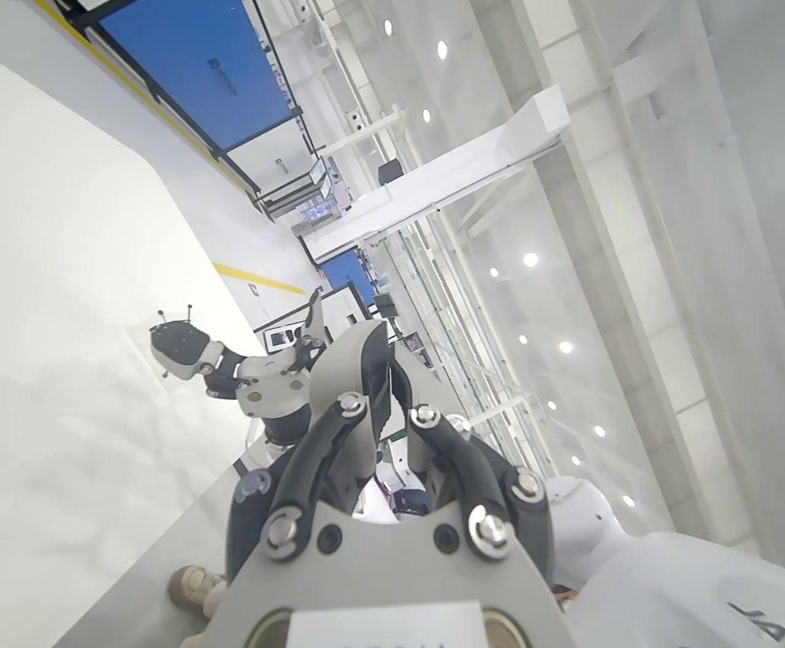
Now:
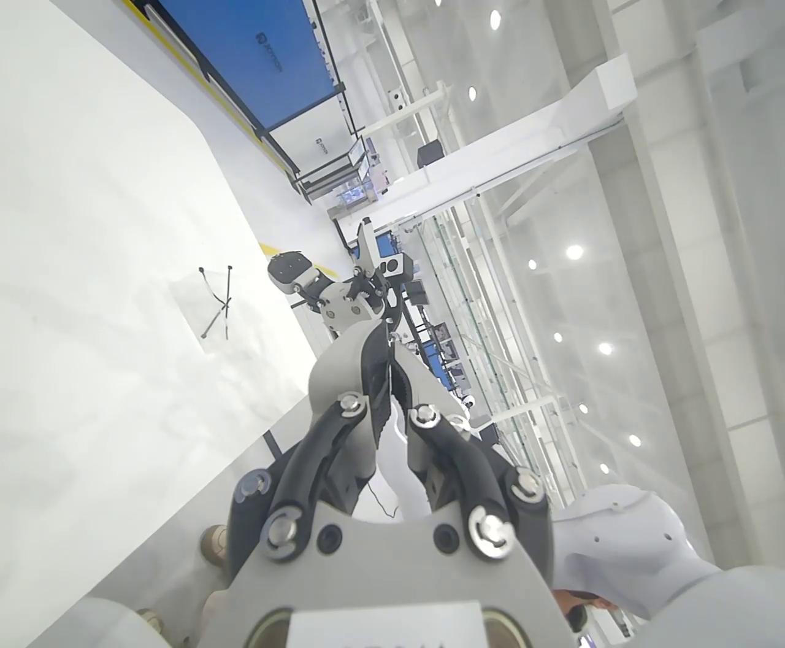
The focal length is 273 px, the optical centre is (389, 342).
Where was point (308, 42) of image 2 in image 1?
[262, 66]
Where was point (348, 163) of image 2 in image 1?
[310, 182]
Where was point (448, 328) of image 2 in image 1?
[420, 337]
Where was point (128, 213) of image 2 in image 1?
[79, 263]
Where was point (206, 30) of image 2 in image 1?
[156, 55]
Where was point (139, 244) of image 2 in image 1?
[91, 292]
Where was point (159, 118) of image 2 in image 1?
[108, 160]
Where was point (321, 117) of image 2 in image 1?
[280, 138]
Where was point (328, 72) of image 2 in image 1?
[283, 93]
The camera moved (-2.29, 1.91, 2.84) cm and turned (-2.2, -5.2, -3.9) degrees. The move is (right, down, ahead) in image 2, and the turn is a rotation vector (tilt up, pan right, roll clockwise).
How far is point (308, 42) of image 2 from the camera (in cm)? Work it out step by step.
Same point in image 1: (262, 66)
Lens distortion: small
Without the rotation = (262, 66) rotated by (2.2, 5.2, 3.9) degrees = (306, 47)
Parallax in y = 47 - 42 = 5 px, too small to triangulate
Estimated depth: about 204.0 cm
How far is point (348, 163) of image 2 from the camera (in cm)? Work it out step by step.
Same point in image 1: (310, 182)
Lens distortion: small
Without the rotation = (310, 182) rotated by (2.2, 5.2, 3.9) degrees = (346, 167)
Parallax in y = 167 - 163 = 4 px, too small to triangulate
Estimated depth: about 346.1 cm
